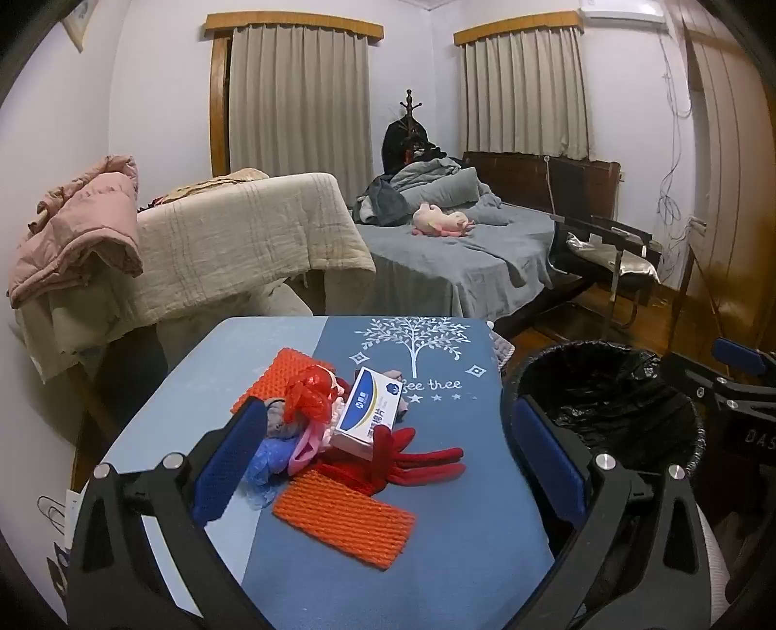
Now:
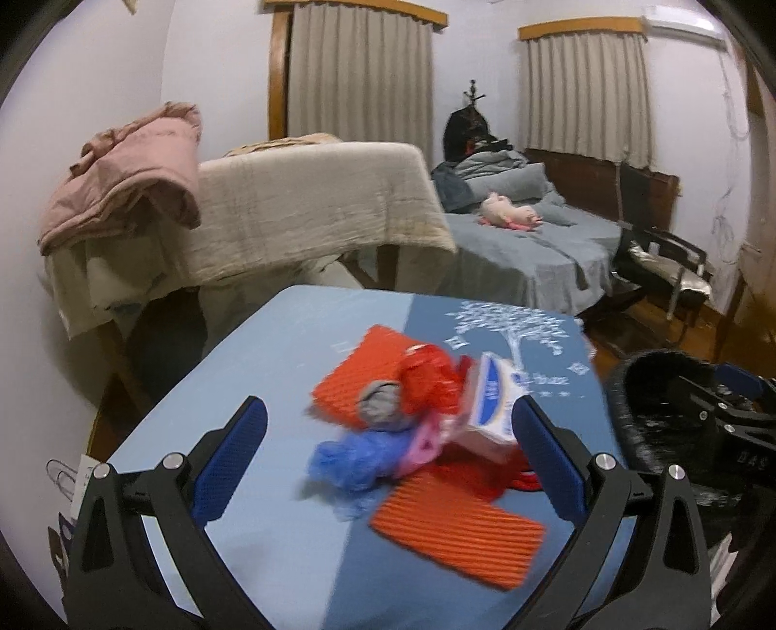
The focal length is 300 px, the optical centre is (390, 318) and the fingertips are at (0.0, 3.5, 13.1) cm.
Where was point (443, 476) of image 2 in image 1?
[326, 472]
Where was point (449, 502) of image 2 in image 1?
[331, 493]
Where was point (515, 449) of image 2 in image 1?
[376, 449]
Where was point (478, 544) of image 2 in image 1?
[354, 528]
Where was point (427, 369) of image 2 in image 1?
[299, 387]
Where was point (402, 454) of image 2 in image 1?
[290, 455]
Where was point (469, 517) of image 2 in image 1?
[347, 506]
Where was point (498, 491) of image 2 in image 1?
[376, 485]
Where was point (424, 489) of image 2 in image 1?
[312, 483]
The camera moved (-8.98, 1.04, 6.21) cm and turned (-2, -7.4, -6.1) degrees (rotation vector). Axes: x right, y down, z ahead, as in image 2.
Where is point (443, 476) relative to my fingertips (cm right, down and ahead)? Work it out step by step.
Same point in image 1: (326, 472)
Lens distortion: too large to triangulate
Depth by eye: about 22.5 cm
Right of the camera: about 4.5 cm
Down from the camera: about 13.3 cm
From the fingertips = (right, down, depth) - fingertips = (4.5, 13.3, 22.5) - (0.0, 3.5, 13.1) = (4.5, 9.8, 9.4) cm
Would closing now pinch that exact spot? no
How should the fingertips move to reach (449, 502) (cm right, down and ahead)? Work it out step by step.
Same point in image 1: (331, 493)
Lens distortion: too large to triangulate
Depth by eye: about 20.5 cm
Right of the camera: about 4.8 cm
Down from the camera: about 14.9 cm
From the fingertips = (right, down, depth) - fingertips = (4.8, 14.9, 20.5) - (0.0, 3.5, 13.1) = (4.8, 11.4, 7.4) cm
Would closing now pinch that exact spot? no
